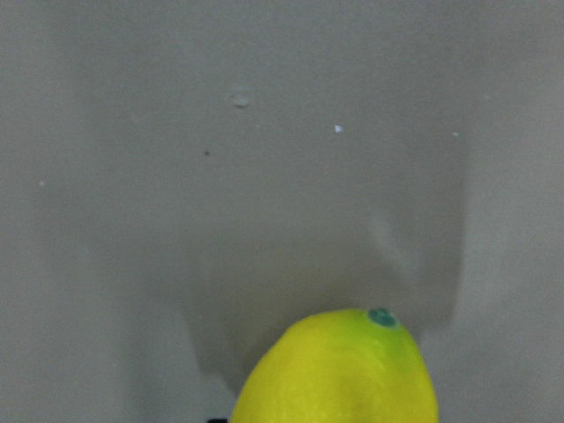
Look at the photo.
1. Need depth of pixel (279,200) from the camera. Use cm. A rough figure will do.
14 centimetres
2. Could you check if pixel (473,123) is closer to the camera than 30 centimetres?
Yes
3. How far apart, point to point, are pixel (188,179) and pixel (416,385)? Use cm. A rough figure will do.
10 centimetres
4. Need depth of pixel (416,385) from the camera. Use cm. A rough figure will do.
12 centimetres
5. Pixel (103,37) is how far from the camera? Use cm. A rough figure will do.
13 centimetres
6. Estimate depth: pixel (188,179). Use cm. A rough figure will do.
14 centimetres
